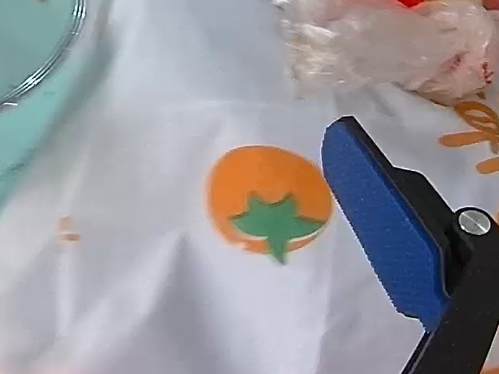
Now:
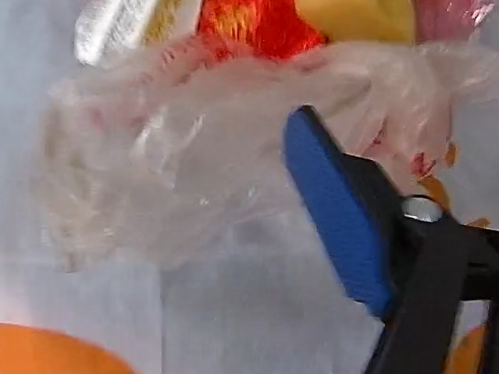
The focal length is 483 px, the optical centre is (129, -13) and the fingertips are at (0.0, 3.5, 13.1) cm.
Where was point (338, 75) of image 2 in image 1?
[438, 19]
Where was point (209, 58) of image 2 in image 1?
out of view
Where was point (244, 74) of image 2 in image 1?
[388, 5]
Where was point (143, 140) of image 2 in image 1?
[345, 21]
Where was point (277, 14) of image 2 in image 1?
out of view
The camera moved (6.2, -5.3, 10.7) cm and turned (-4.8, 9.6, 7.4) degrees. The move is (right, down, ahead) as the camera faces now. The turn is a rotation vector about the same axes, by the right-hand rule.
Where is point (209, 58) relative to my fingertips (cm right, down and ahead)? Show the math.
Match in image 1: out of view, so can't triangulate
Depth ≈ 14.9 cm
Right of the camera = (x - centre x) · depth / focal length = (209 - 129) · 14.9 / 483 = 2.5 cm
Down from the camera = (y - centre y) · depth / focal length = (58 - (-13)) · 14.9 / 483 = 2.2 cm
From the fingertips = (right, down, depth) - fingertips = (2.5, 2.2, 14.9) - (0.0, 3.5, 13.1) = (2.5, -1.3, 1.8) cm
Would closing now pinch that exact spot? no
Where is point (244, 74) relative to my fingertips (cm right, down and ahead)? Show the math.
Match in image 1: (388, 5)
Lens distortion: large, but it mostly cancels out here
With the camera's turn undone = (388, 5) rotated by (4.8, -9.6, -7.4) degrees = (290, -62)
Parallax in y = -62 - 74 = -136 px
Pixels from centre = -62 - (-13) = -49 px
Depth = (focal length · move down - pixels from centre · move ahead) / parallax = (483 · (-5.3) - (-49) · 10.7) / (-136) = (-2559.9 - (-524.3)) / (-136) = -2035.6 / (-136) = 15.0 cm
Right of the camera ≈ 3.7 cm
Down from the camera ≈ 2.8 cm
From the fingertips = (right, down, depth) - fingertips = (3.7, 2.8, 15.0) - (0.0, 3.5, 13.1) = (3.7, -0.7, 1.9) cm
Would closing now pinch that exact spot? no
